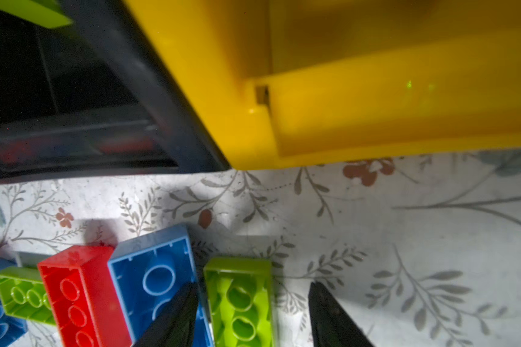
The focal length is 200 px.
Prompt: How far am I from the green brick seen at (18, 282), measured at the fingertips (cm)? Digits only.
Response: 17.9

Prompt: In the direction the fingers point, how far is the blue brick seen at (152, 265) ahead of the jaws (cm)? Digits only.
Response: 0.6

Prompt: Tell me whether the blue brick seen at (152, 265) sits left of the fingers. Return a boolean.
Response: true

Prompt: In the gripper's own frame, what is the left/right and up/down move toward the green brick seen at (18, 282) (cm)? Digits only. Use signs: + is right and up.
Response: -17.1, -4.0

